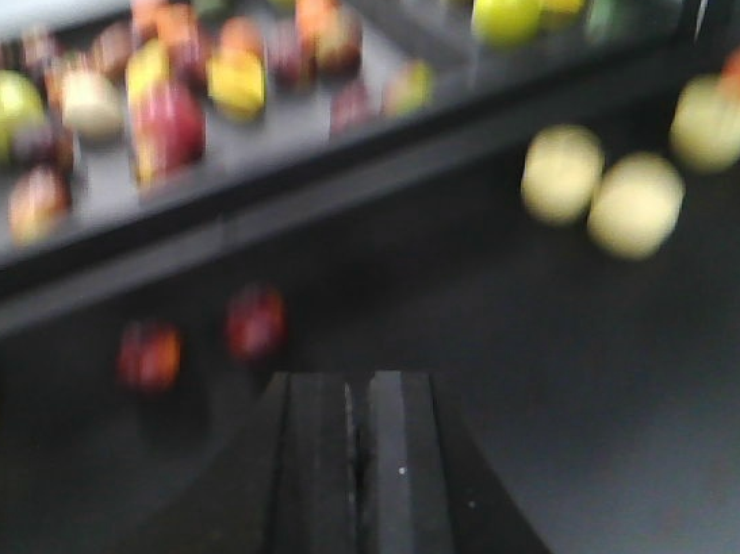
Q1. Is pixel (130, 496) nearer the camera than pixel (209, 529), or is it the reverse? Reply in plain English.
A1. Looks like pixel (209, 529).

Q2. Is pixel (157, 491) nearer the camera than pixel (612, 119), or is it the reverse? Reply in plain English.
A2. Looks like pixel (157, 491).

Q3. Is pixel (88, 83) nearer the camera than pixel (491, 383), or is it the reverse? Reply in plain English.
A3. Looks like pixel (491, 383).

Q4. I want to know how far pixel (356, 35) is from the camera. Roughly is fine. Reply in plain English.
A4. Its depth is about 106cm.

